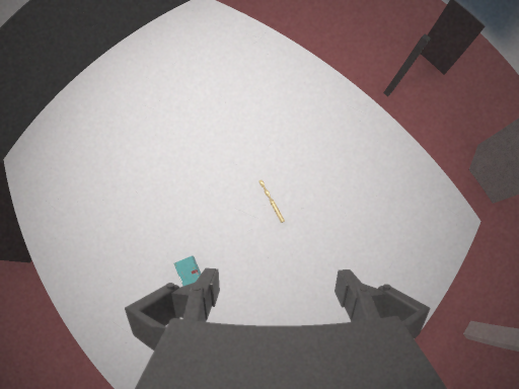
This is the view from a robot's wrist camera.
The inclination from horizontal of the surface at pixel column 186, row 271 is 0°.
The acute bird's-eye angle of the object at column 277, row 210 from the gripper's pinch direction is 61°.
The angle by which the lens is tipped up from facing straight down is 15°.
